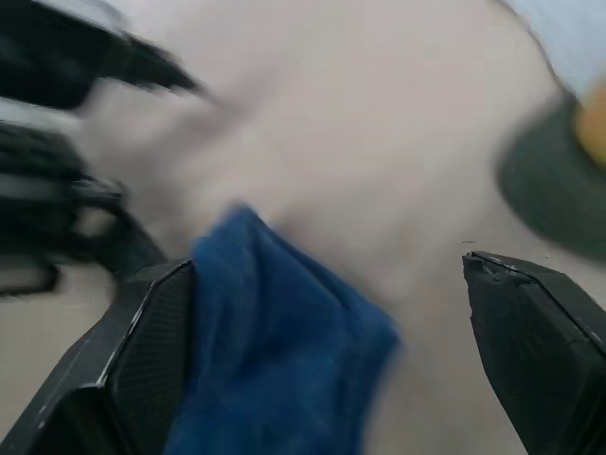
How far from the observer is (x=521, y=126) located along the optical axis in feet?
0.527

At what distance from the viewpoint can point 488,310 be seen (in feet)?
0.276

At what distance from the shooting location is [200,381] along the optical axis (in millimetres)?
95

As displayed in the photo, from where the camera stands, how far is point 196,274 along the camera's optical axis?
91mm

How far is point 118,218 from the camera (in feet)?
0.493

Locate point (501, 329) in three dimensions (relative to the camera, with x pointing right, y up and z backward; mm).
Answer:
(43, -22, -78)

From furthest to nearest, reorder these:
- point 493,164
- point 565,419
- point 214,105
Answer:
1. point 214,105
2. point 493,164
3. point 565,419

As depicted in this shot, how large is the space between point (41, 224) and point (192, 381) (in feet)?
0.295

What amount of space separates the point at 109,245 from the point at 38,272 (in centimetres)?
2.6

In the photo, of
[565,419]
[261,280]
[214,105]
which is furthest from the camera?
[214,105]

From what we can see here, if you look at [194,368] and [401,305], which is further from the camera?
[401,305]

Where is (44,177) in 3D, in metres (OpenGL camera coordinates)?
(-0.086, 0.017, -0.126)

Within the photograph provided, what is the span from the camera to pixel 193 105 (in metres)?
0.222

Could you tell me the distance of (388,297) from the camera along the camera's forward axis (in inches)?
5.29

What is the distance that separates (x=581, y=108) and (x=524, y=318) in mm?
123

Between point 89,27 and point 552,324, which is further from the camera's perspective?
point 89,27

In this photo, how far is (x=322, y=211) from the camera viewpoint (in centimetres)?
16.4

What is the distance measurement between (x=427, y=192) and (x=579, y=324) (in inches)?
3.90

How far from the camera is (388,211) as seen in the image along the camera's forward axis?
0.155m

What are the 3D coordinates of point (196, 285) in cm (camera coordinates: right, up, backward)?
(-2.4, -1.4, -9.0)

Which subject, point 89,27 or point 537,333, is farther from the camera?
point 89,27

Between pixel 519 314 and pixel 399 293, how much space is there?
6.3cm

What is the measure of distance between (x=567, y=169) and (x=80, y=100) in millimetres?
184
